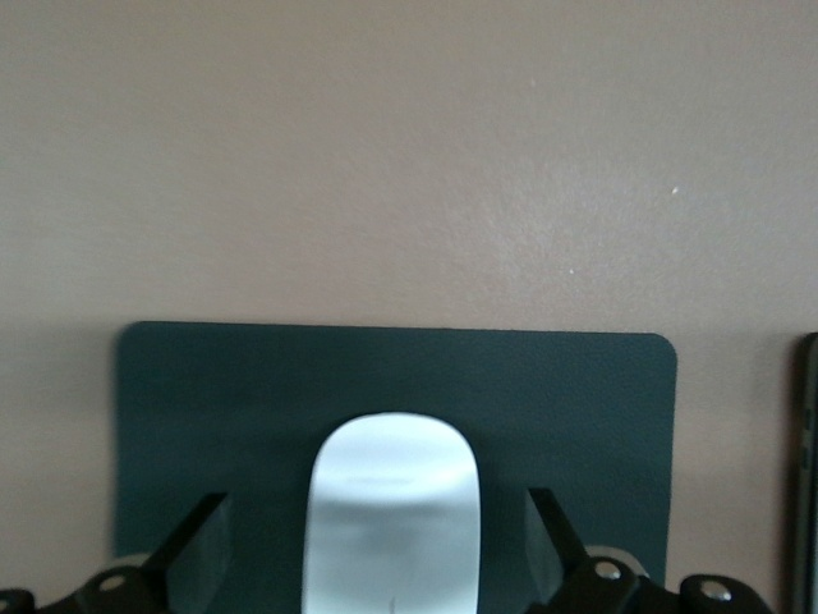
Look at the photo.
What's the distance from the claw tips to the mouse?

8 mm

